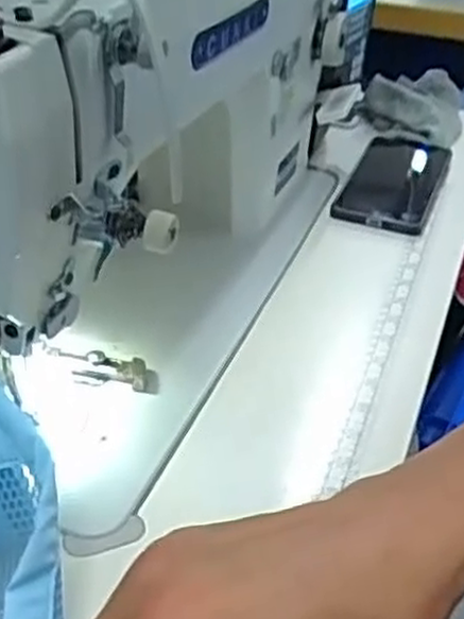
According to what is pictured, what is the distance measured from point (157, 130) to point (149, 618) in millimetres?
282

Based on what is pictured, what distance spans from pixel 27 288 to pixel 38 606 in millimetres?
159

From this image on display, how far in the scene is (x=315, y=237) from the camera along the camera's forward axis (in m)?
0.68

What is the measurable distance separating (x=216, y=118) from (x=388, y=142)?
13.96 inches

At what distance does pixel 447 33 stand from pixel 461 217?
2.376ft

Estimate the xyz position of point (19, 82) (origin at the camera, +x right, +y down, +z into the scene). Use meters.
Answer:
(-0.082, -0.087, 0.310)

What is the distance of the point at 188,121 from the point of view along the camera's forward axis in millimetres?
469

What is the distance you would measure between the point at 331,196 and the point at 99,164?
38.4 centimetres

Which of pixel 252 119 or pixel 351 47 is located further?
pixel 351 47

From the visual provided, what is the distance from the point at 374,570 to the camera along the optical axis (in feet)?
0.75

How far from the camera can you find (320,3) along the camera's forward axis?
652 mm

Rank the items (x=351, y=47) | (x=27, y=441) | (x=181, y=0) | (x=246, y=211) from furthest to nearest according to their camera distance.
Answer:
(x=351, y=47)
(x=246, y=211)
(x=181, y=0)
(x=27, y=441)

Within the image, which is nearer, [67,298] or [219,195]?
[67,298]

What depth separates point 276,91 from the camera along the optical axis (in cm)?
61.3

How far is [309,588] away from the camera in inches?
8.65

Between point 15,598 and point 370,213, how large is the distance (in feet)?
1.61

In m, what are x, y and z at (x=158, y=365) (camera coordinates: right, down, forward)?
(-0.046, 0.035, 0.497)

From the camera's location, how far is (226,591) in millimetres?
216

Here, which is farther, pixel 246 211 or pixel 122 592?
pixel 246 211

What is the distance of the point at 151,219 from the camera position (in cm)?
39.4

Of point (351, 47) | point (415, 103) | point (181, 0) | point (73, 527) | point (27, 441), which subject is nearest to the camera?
point (27, 441)

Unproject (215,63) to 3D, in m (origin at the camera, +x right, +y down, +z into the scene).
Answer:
(-0.010, -0.143, 0.477)

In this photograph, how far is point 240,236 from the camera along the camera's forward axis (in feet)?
2.19
